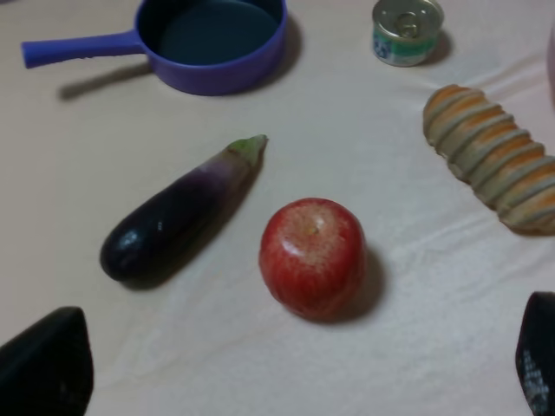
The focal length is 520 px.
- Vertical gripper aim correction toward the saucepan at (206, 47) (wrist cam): up
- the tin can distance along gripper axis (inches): 15.8
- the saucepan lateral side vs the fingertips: left
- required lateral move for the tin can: right
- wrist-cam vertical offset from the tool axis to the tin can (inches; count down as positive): -1.6
